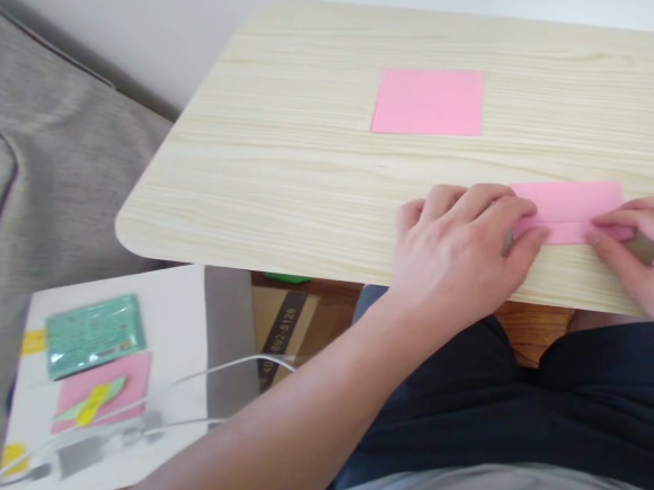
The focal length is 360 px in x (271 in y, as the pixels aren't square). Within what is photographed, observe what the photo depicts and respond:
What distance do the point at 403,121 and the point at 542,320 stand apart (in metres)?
0.827

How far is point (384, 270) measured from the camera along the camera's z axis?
0.303 m

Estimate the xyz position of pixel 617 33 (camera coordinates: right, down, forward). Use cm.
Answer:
(29.0, -30.3, 26.7)

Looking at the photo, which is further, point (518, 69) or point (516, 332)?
point (516, 332)

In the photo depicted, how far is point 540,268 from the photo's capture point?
9.81 inches

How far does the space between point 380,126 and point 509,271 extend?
0.219 m

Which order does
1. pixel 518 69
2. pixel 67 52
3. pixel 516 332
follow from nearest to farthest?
pixel 518 69 → pixel 67 52 → pixel 516 332

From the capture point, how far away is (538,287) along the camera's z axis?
0.246 m

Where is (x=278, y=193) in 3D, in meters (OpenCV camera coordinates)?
(-0.040, -0.061, 0.354)

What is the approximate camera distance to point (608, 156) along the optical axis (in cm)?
24.9

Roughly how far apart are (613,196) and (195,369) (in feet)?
2.101

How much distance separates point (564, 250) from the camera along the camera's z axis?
0.246m

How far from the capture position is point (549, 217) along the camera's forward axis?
0.262 m

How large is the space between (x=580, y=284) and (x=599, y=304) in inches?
0.94

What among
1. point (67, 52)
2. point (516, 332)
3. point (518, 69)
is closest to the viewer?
point (518, 69)

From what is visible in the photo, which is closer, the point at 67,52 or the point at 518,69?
the point at 518,69

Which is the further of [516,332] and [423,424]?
[516,332]

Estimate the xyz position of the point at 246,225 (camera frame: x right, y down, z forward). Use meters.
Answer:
(-0.062, -0.023, 0.357)

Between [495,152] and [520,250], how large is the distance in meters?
0.129

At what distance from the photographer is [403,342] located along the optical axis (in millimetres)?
240

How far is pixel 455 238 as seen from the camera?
0.228 metres

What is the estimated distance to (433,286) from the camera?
9.16 inches

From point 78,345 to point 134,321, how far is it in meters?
0.074
